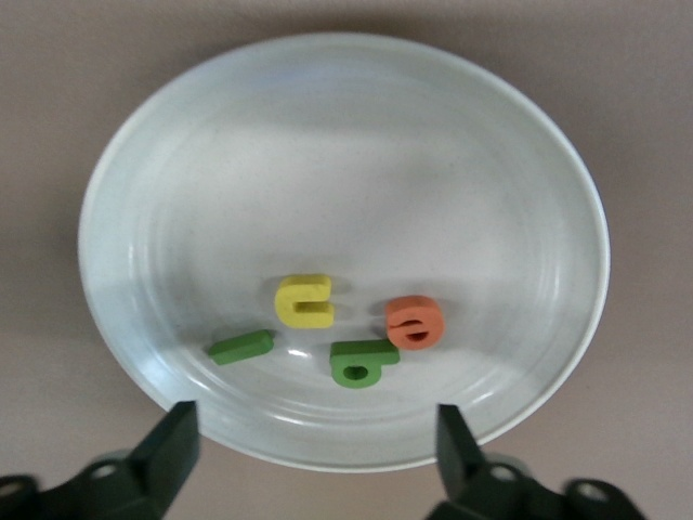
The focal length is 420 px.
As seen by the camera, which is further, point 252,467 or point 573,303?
point 252,467

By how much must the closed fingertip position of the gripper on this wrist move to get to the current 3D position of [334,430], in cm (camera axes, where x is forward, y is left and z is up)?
(5.3, -0.3, -2.8)

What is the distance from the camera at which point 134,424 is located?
0.793ft

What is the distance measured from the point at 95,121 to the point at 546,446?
27.1 centimetres

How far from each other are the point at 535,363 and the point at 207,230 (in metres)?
0.150

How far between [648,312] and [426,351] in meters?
0.101

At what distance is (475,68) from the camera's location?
0.398 feet

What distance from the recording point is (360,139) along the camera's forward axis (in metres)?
0.149

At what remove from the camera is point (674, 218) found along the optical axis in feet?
0.540

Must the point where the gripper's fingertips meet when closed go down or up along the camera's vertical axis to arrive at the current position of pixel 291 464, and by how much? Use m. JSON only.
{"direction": "down", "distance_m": 0.043}

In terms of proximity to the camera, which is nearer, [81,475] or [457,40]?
[81,475]

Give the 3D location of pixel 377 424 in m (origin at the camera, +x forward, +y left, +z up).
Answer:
(0.214, -0.014, -0.083)

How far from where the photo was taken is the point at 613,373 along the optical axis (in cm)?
20.6

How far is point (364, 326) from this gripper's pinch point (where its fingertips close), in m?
0.045

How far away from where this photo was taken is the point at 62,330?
208mm

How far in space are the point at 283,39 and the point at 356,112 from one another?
0.035 meters

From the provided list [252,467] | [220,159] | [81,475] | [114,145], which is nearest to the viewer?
[81,475]

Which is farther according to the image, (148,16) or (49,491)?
(148,16)

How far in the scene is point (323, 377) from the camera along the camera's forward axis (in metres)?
0.208

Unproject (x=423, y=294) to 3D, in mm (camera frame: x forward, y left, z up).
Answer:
(182, -32, -14)

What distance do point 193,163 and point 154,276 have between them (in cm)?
5.4

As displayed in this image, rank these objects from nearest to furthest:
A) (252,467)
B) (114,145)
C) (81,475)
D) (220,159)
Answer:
(81,475)
(114,145)
(220,159)
(252,467)

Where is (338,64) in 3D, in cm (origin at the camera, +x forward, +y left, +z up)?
(12.9, 0.3, 6.1)

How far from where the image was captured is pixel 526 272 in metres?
0.170

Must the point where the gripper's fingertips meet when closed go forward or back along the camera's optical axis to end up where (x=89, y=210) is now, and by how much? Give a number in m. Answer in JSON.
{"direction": "back", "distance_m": 0.021}

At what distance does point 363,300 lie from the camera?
0.185 metres

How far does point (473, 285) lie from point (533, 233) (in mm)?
33
